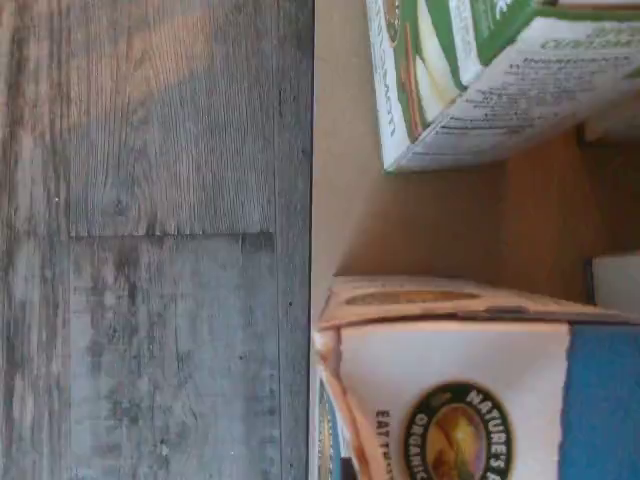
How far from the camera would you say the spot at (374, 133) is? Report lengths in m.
0.314 m.
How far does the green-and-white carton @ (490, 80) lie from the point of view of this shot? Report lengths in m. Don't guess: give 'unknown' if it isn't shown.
0.152 m.
